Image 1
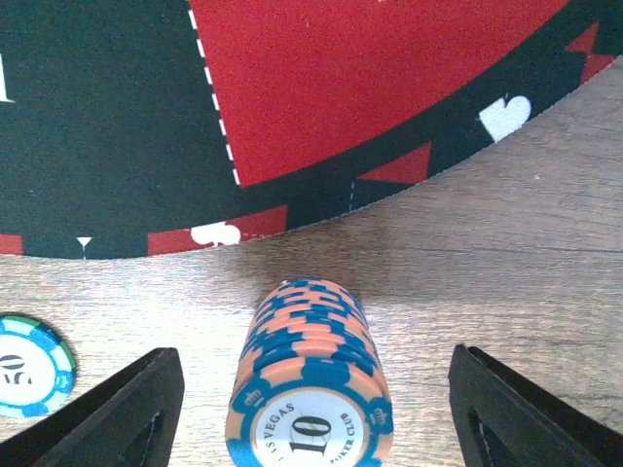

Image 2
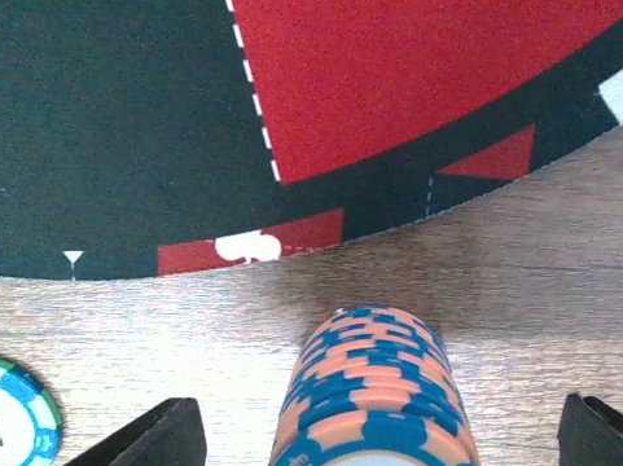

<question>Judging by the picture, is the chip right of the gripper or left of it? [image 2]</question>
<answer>left</answer>
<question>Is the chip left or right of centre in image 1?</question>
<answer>left</answer>
